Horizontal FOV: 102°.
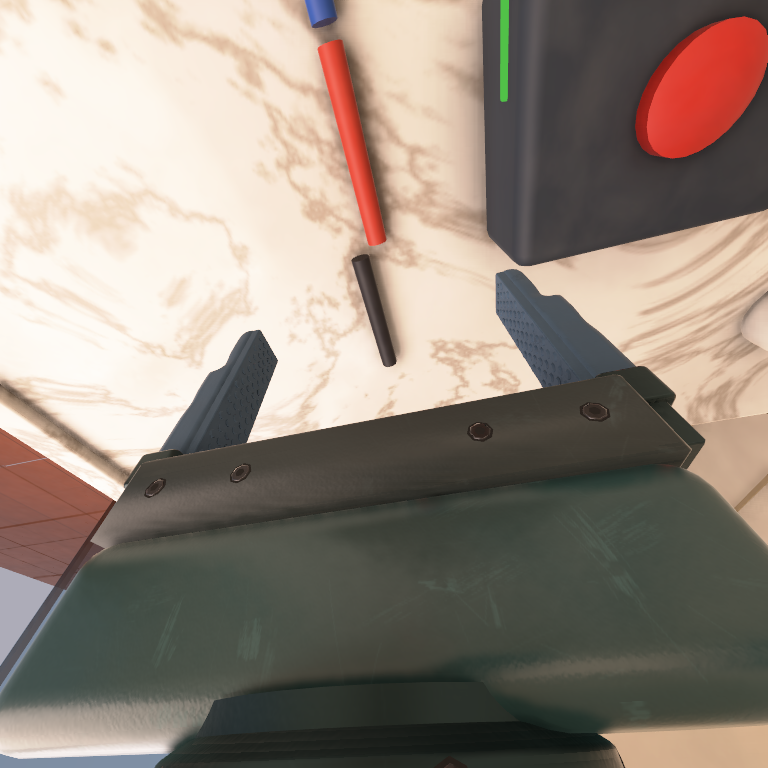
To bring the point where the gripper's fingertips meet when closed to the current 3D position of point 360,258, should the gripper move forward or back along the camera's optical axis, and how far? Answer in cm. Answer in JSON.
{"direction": "forward", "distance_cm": 15.1}

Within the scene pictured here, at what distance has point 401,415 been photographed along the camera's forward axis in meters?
0.068

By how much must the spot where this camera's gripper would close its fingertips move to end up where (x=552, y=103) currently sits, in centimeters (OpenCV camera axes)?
(9.6, -12.4, 2.2)

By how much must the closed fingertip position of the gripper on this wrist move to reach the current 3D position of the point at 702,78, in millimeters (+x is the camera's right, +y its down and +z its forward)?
(161, -121, 5)

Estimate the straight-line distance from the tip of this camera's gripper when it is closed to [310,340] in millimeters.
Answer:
238

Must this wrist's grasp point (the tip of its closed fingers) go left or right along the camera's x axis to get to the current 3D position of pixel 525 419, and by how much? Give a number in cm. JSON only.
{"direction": "right", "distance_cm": 3.0}

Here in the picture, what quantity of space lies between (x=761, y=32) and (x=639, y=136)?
0.051 m

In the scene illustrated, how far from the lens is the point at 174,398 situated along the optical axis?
425 millimetres

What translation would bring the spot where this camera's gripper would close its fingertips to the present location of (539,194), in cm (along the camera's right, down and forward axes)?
(10.3, -9.1, 5.0)

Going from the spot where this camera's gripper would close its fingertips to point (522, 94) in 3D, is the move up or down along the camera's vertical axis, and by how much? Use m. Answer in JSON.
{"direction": "up", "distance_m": 0.130}

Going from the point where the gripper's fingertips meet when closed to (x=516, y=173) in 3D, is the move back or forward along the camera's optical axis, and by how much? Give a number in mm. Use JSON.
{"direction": "forward", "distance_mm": 50}

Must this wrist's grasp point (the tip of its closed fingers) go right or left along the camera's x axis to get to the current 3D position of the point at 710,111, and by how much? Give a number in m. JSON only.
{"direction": "right", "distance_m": 0.173}

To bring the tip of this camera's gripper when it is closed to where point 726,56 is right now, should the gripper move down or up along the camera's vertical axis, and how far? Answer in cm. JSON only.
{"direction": "up", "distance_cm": 12.7}

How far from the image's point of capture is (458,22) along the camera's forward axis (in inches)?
8.31

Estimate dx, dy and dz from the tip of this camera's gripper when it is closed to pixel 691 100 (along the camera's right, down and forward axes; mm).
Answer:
(161, -115, 10)

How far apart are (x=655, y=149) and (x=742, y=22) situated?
0.163 ft

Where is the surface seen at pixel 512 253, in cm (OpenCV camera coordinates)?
(9.6, -9.8, 23.3)

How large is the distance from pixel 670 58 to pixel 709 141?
5.0cm

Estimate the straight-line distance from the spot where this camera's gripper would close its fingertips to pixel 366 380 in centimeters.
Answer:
26.6

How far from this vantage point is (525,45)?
0.161 m
